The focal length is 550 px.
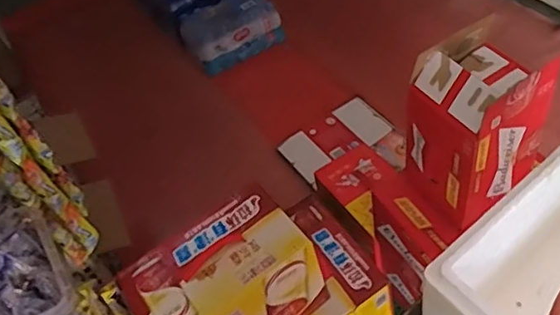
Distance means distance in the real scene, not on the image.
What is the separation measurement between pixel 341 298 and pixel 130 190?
1.080 m

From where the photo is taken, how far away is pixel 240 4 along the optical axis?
6.608ft

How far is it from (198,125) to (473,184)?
1.279 metres

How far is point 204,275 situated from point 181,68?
47.82 inches

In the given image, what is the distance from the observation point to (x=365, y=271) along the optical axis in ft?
3.418

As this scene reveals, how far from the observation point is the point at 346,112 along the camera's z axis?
176.4 centimetres

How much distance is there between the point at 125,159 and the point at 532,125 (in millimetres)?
1377

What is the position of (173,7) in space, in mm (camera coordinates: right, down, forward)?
(-370, -540, 2020)

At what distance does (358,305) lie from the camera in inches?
40.37

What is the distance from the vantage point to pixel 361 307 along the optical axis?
1030 mm

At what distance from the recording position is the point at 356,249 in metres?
1.078

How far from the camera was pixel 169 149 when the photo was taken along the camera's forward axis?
6.538 feet

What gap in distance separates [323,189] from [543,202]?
0.927 metres

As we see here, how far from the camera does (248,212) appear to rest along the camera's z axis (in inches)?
37.69

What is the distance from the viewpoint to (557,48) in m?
1.852

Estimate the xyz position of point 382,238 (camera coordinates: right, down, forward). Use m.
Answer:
(0.238, 0.182, 1.252)

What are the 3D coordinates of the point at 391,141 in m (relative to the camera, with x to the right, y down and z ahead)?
(0.356, -0.050, 1.700)
